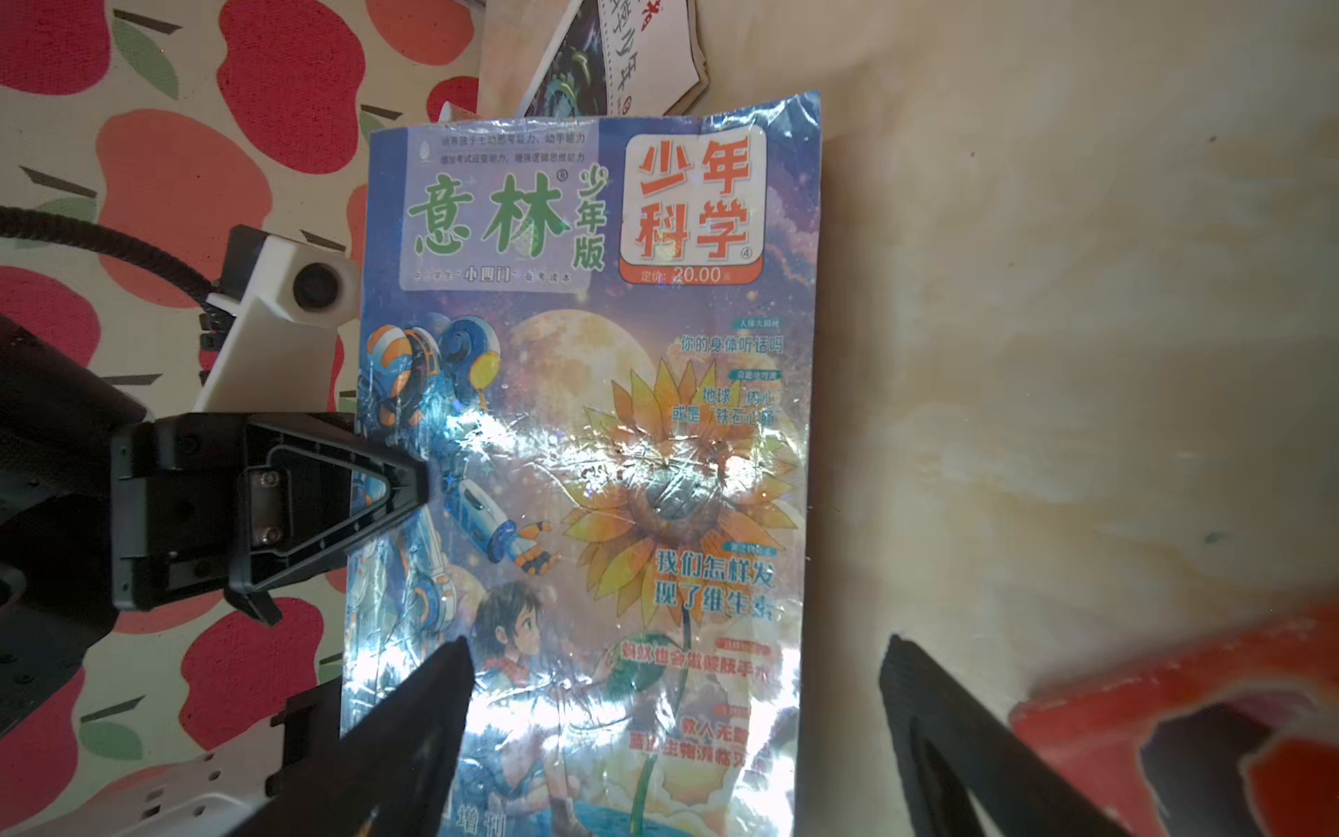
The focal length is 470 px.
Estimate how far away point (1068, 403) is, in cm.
12.1
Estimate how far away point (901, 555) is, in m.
0.151
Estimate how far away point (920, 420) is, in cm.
14.9
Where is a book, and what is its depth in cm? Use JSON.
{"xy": [594, 448], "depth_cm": 16.3}
